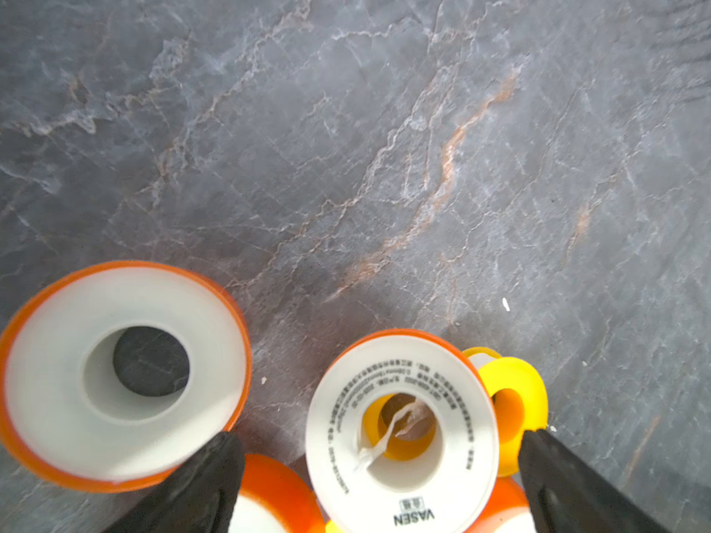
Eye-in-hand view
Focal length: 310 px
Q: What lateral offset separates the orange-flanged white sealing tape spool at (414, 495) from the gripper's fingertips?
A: Maybe 1.2 cm right.
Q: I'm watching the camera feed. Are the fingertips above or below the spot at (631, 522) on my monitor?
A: The fingertips appear above the spot at (631, 522) in the shot.
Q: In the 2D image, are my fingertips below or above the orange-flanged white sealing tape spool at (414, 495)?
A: In the 2D image, the fingertips are above the orange-flanged white sealing tape spool at (414, 495).
